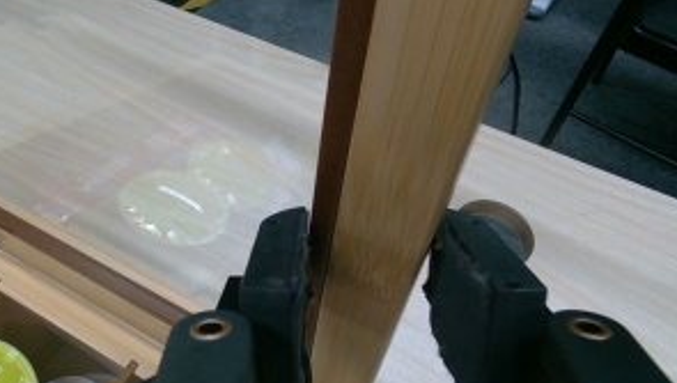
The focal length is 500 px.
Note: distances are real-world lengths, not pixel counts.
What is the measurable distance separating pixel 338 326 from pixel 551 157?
0.292m

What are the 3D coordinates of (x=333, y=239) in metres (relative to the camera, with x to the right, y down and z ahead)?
(-0.001, 0.008, 0.084)

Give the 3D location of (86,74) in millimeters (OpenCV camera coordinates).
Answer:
(-189, -88, 371)

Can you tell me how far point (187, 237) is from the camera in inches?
11.52

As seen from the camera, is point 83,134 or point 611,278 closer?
point 611,278

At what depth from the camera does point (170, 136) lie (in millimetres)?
339

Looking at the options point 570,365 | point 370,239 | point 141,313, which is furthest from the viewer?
point 141,313

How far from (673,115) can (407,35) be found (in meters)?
1.496

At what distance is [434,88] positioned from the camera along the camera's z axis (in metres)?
0.064

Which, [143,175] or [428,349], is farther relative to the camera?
[143,175]

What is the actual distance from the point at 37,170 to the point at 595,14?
1.630m

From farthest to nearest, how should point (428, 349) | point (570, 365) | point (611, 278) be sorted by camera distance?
point (611, 278), point (428, 349), point (570, 365)

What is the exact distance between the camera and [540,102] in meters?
1.298

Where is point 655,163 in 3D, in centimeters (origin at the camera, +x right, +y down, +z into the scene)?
(73.5, -6.3, 117.7)

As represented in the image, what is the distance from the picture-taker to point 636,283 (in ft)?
0.950

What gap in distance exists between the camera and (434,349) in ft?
0.852

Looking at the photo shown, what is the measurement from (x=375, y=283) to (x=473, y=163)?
26.7cm

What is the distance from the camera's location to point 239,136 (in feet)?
1.123

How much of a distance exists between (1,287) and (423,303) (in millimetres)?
201

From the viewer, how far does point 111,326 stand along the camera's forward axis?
0.598 feet

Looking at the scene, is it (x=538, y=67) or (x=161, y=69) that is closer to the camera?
(x=161, y=69)

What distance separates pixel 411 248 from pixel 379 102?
1.01 inches

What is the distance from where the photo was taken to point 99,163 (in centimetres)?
32.2
